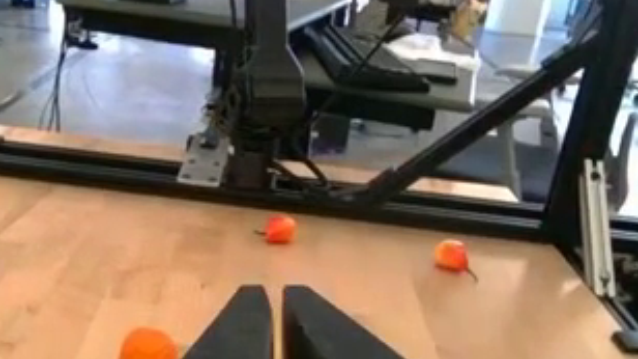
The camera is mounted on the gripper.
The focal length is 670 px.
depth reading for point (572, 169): 79.3 cm.
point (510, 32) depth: 503.7 cm.
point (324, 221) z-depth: 77.8 cm.
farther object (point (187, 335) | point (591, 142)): Point (591, 142).
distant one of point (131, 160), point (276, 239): Point (131, 160).
